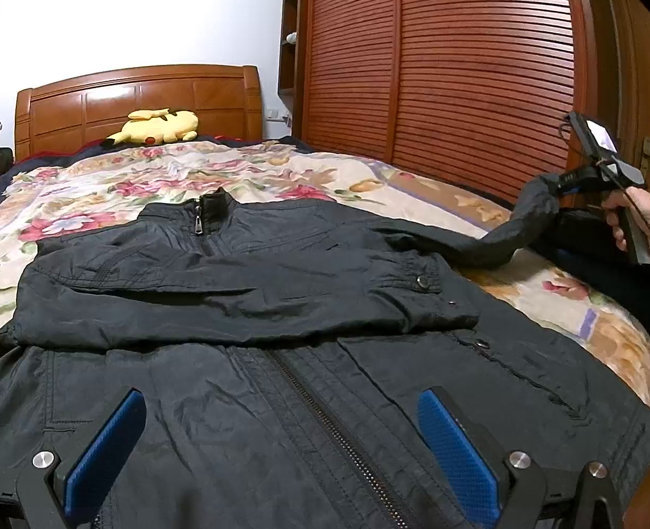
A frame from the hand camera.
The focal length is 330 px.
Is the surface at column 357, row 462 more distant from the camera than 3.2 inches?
Yes.
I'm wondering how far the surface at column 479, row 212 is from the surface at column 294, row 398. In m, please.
0.588
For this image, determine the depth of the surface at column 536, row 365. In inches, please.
8.9
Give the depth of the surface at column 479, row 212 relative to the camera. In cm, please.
62.3
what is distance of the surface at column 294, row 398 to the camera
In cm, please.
18.4
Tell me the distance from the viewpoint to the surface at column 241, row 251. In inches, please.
14.9
